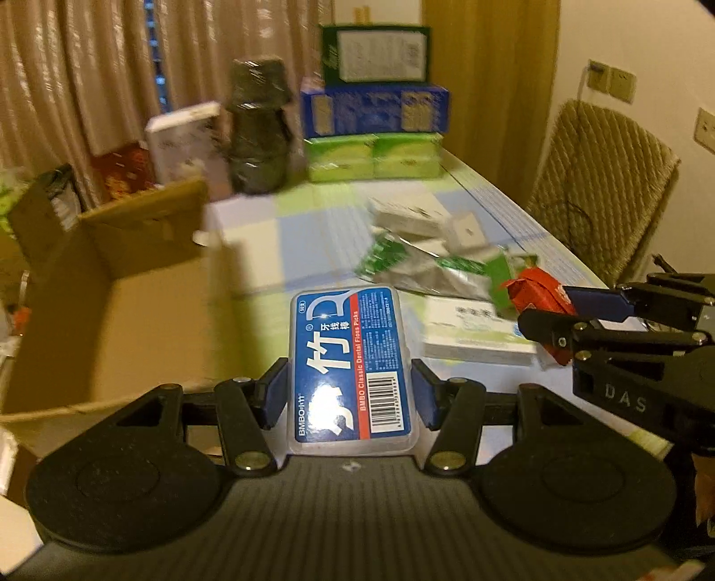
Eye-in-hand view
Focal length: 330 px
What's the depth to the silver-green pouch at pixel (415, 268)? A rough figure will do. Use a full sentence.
Seen from the camera, the silver-green pouch at pixel (415, 268) lies at a depth of 40 cm.

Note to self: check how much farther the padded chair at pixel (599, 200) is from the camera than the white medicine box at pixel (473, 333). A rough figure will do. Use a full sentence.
From the viewpoint, the padded chair at pixel (599, 200) is farther than the white medicine box at pixel (473, 333) by approximately 39 cm.

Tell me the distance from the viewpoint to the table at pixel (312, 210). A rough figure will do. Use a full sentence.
The table at pixel (312, 210) has a depth from the camera of 57 cm.

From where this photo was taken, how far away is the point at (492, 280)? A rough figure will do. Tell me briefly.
The depth at the point at (492, 280) is 34 cm.

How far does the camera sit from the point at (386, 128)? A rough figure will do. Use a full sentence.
From the lens, the point at (386, 128) is about 58 cm away.

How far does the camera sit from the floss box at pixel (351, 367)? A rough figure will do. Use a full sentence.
The z-distance from the camera to the floss box at pixel (351, 367) is 13 cm.

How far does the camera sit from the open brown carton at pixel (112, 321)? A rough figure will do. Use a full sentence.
The distance from the camera to the open brown carton at pixel (112, 321) is 38 cm.

